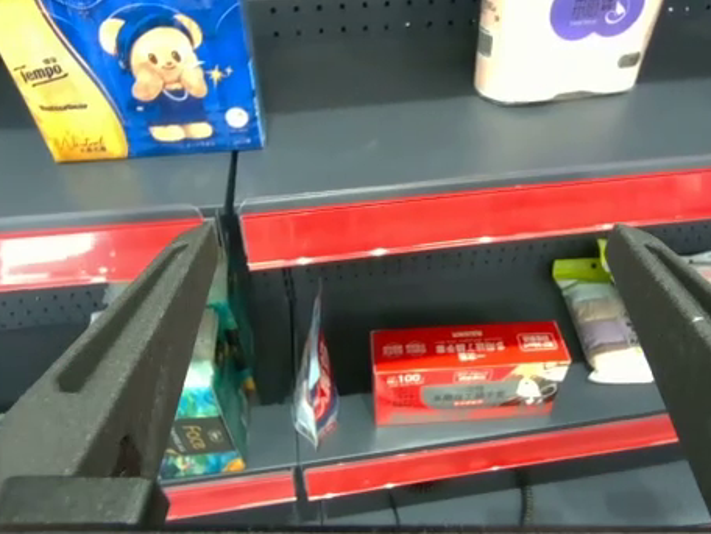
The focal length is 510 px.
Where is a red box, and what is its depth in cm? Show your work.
Location: (459, 372)
Edges: (373, 378), (566, 367)
Span in pixels = √((566 − 373)² + (378 − 367)²) = 193 px
Actual span ≈ 23.9 cm
Distance = focal length × actual span / span in pixels = 510 × 23.9 / 193 = 63.2 cm
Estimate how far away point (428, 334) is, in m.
0.651
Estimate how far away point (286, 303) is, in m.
0.863
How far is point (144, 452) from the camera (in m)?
0.085
